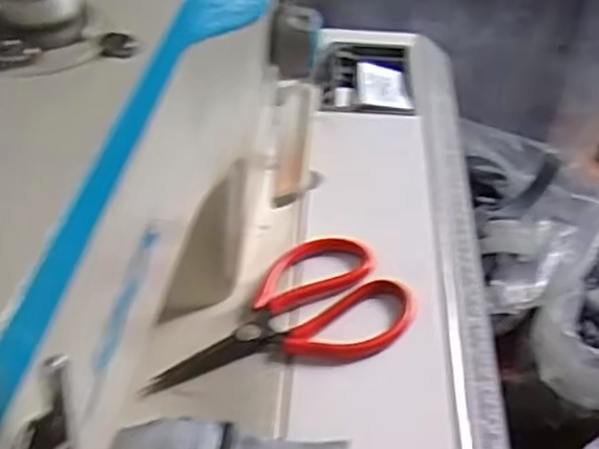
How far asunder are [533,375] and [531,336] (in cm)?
4.6

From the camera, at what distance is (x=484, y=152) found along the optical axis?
35.21 inches

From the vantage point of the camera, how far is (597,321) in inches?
34.31

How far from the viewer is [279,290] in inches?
18.14

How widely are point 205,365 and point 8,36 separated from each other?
24.2 centimetres

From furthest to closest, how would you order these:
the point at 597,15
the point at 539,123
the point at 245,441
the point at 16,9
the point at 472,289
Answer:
the point at 539,123 > the point at 597,15 > the point at 472,289 > the point at 245,441 > the point at 16,9

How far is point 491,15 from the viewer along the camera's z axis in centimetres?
93.1

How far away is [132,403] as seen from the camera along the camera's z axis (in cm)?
41.7

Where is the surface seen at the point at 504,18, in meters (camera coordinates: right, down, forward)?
(0.256, -0.258, 0.931)

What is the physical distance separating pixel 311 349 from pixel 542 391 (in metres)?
0.48

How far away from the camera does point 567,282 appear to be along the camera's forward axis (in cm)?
81.2

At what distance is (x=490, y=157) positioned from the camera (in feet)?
2.93

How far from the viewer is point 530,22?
92.5 centimetres

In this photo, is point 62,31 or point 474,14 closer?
point 62,31

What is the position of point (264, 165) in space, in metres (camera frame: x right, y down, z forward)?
(-0.026, -0.045, 0.570)

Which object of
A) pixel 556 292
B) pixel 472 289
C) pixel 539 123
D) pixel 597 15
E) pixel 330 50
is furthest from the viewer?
pixel 539 123

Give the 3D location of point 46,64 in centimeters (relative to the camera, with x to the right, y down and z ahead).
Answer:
(-7.6, -4.8, 23.0)

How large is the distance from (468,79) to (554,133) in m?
0.17

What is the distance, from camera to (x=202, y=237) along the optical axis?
432 millimetres

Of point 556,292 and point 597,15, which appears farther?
point 597,15

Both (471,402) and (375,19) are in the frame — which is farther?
(375,19)

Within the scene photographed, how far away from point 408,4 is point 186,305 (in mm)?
625

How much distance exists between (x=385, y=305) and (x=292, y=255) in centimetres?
6.9
